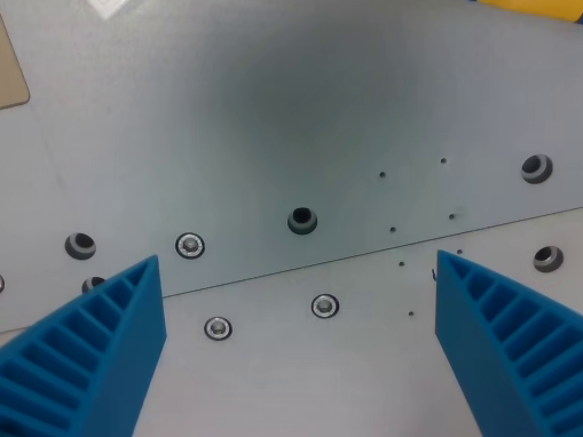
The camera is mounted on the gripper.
Depth reading at the grey metal plate located at (267,110) (cm)? A rough figure will do. Reply in plain English.
40 cm, roughly.
Depth reading at the surface at (420,327) (cm)? A rough figure will do. Reply in plain English.
45 cm, roughly.
Depth reading at the surface at (234,241) (cm)? A rough figure will do. Reply in plain English.
43 cm, roughly.
Depth reading at the surface at (572,47) (cm)? A rough figure will do. Reply in plain English.
39 cm, roughly.
